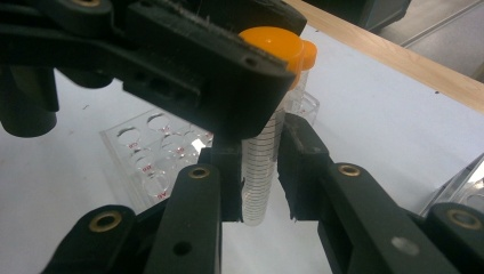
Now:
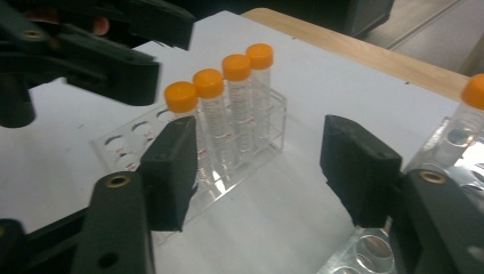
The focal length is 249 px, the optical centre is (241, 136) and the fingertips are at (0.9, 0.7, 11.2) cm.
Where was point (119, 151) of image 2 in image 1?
[132, 146]
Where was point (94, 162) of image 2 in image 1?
[104, 154]
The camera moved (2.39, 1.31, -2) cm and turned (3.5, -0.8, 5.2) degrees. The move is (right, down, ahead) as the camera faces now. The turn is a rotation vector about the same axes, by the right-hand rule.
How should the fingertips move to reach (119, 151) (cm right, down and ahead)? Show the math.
In image 1: (132, 146)
Lens distortion: small
With the camera's turn undone = (132, 146) rotated by (-3.5, 0.8, -5.2) degrees = (138, 171)
Disparity in y = 171 − 151 = 20 px
Pixels from centre = 171 − 136 = 35 px
Depth = (focal length × move down − pixels from centre × move ahead) / disparity = (249 × 1.31 − 35 × (-2)) / 20 = (326.19 − (-70)) / 20 = 396.19 / 20 = 19.8 cm
Right of the camera = (x − centre x) × depth / focal length = (119 − 241) × 19.8 / 249 = -9.7 cm
Down from the camera = (y − centre y) × depth / focal length = (151 − 136) × 19.8 / 249 = 1.2 cm
From the fingertips = (right, down, depth) − fingertips = (-9.7, 1.2, 19.8) − (0.9, 0.7, 11.2) = (-10.6, 0.5, 8.6) cm
Between the fingers? no
